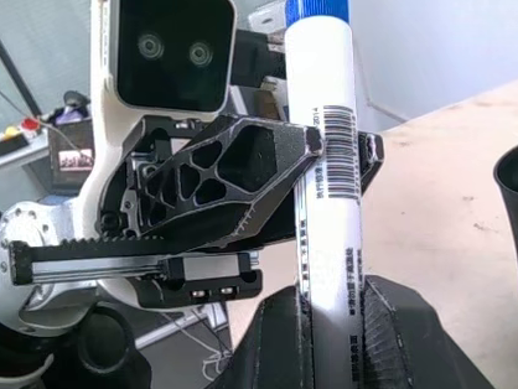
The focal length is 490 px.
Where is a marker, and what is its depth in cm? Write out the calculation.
Pixel: (320, 58)
Edge pixels: (299, 278), (362, 274)
Apparent span = sqrt((362 - 299)**2 + (278 - 274)**2) = 63 px
Physical span ~ 1.2 cm
Depth = focal length * physical span / apparent span = 490 * 1.2 / 63 = 9.3 cm
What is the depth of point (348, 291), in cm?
9.2
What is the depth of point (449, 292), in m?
0.330
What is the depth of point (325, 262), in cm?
9.2
